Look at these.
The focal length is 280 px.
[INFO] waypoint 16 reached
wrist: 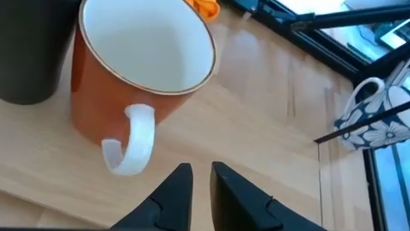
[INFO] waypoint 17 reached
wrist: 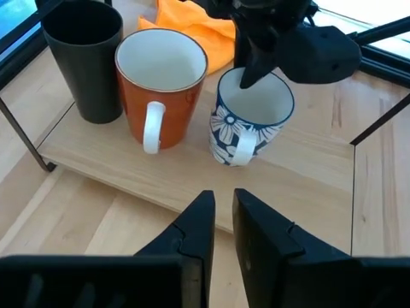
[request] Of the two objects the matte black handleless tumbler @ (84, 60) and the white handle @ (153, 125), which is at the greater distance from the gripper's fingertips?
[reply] the matte black handleless tumbler
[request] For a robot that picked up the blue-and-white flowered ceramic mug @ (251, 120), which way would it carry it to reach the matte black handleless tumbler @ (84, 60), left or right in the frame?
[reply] left
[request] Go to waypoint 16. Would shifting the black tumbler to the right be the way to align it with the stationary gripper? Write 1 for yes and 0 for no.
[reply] 1
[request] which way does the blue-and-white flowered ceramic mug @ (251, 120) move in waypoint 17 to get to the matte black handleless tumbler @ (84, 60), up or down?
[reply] up
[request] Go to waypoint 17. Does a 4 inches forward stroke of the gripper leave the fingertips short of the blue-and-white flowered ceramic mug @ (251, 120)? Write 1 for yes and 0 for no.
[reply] 1
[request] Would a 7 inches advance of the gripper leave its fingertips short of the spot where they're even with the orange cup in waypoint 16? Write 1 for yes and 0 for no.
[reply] 0
